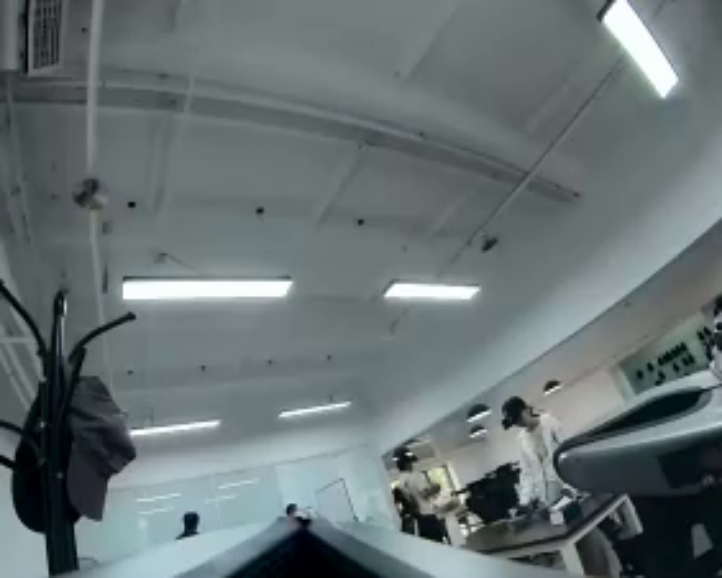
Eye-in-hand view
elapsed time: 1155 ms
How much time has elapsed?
1155 ms have elapsed.
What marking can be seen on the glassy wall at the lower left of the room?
It shows bright streaks that look like reflections of the lights.
Tell me how far into the scene the point at (244, 54) sits, measured from the camera. Answer in feet. No need to be exact.
6
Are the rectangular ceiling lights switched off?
No, the rectangular ceiling lights are switched on.
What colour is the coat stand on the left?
The coat stand is black.
